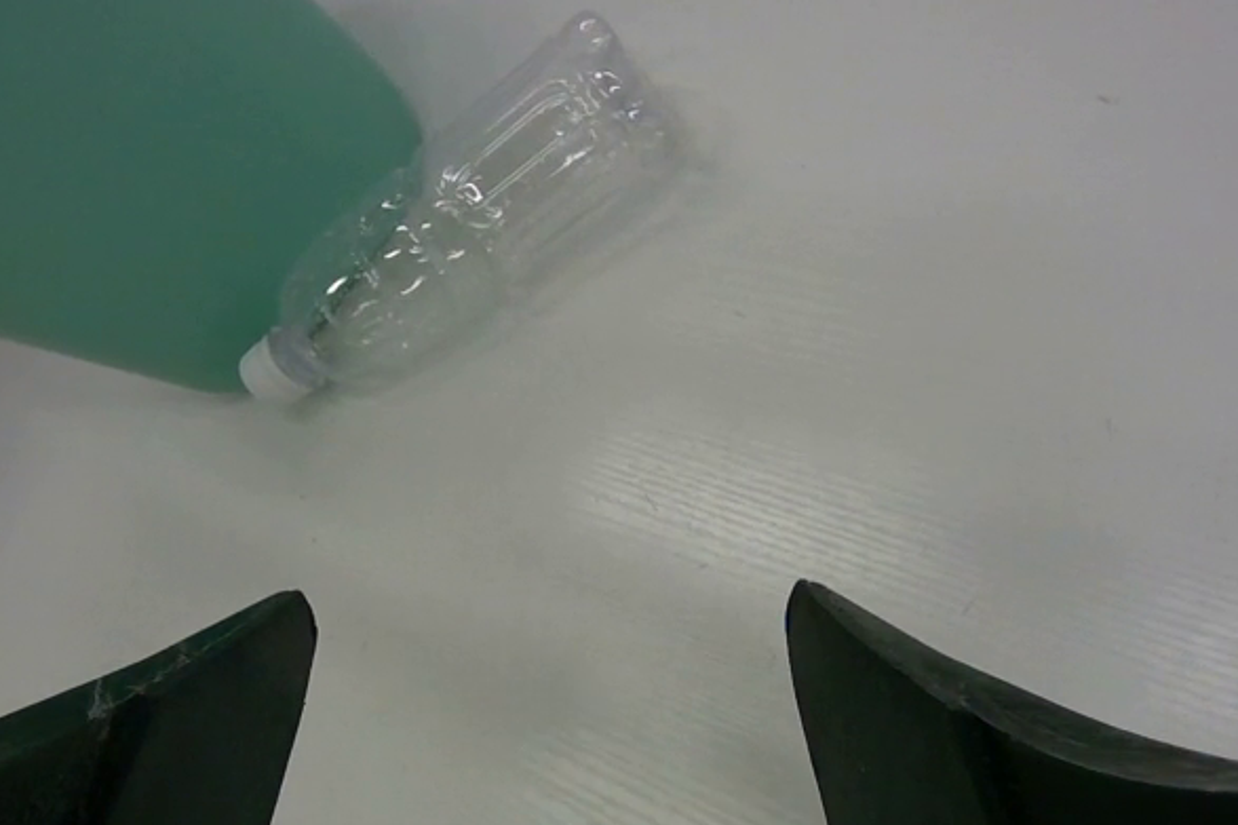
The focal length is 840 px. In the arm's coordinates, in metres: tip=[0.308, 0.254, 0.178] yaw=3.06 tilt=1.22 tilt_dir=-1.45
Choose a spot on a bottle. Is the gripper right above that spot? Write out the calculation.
Bottle: pixel (500, 199)
Where the gripper would land: (779, 673)
Error right in the image: about -0.081 m
Error up in the image: about 0.181 m
Image right, in the arm's axes = (cos(yaw), sin(yaw)) = (cos(3.06), sin(3.06)) = (-0.997, 0.082)
Image up, in the arm's axes = (-sin(yaw), cos(yaw)) = (-0.082, -0.997)
Move = error right * image right + error up * image up = -0.081 * (-0.997, 0.082) + 0.181 * (-0.082, -0.997) = (0.066, -0.187) m
Target = tip + move = (0.308, 0.254) + (0.066, -0.187) = (0.374, 0.067) m
Length of the move = sqrt(0.066^2 + (-0.187)^2) = 0.198 m
Lined up (within 0.02 m)? 0.198 >= 0.02, so no
